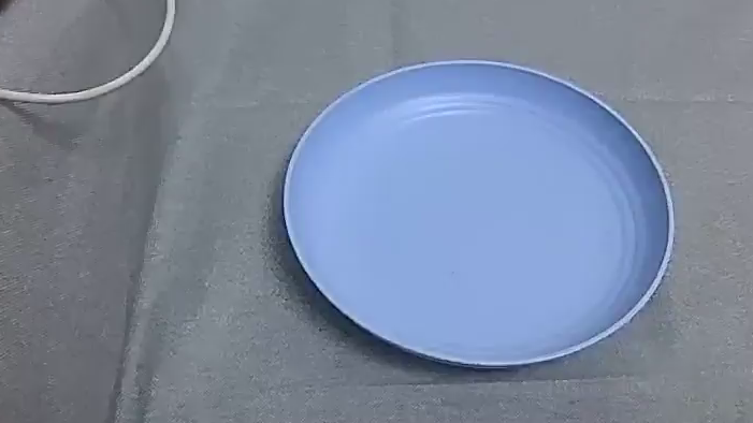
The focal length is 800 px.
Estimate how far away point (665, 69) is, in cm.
47.2
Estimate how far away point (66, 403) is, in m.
0.30
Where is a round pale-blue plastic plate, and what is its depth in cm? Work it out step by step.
Location: (479, 220)
Endpoints: (281, 215), (674, 215)
Apparent size = 674 - 281 = 393 px
Actual size ≈ 20.1 cm
Depth = focal length · actual size / apparent size = 800 · 20.1 / 393 = 40.9 cm
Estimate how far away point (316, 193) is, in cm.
41.6
